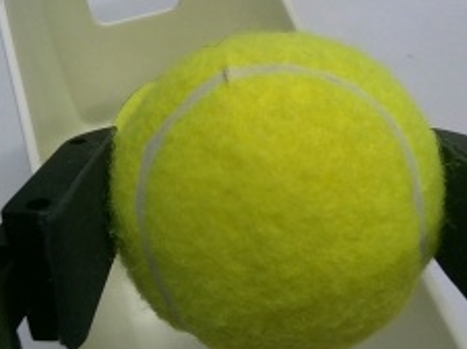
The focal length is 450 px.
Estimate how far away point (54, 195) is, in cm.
7.9
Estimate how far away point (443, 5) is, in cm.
29.0
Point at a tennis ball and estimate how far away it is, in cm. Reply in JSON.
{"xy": [275, 168], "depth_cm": 7.7}
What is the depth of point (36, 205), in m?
0.077
